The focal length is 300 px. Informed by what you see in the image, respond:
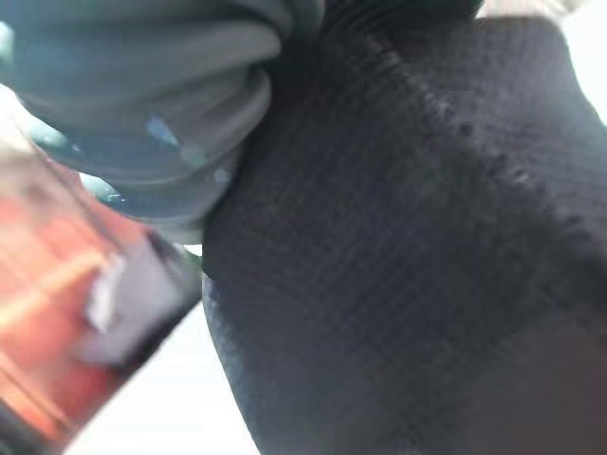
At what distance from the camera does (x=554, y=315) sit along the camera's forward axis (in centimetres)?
5.6

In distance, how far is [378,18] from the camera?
61 mm

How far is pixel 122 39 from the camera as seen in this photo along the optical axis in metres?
0.05

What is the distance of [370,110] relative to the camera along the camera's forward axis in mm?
62

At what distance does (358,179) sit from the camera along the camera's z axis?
69 millimetres

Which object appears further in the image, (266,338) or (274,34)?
(266,338)

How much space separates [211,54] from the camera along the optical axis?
5.1 cm

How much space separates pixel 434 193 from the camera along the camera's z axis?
61 millimetres

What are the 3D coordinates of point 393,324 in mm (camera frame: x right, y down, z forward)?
(25, 20, 73)

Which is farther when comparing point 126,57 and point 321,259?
point 321,259

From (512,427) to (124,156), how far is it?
0.10 meters

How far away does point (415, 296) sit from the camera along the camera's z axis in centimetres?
7.1

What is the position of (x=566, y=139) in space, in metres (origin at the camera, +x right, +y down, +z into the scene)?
(0.056, -0.021, 0.060)

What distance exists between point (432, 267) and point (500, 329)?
0.061ft

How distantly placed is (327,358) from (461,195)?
5.1cm

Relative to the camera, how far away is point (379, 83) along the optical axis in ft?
0.20

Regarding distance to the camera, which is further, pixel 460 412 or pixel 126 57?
pixel 460 412

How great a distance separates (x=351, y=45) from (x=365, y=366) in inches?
2.92

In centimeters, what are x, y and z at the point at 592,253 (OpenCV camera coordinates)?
(5.6, 0.2, 5.5)

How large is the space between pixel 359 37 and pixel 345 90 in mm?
10
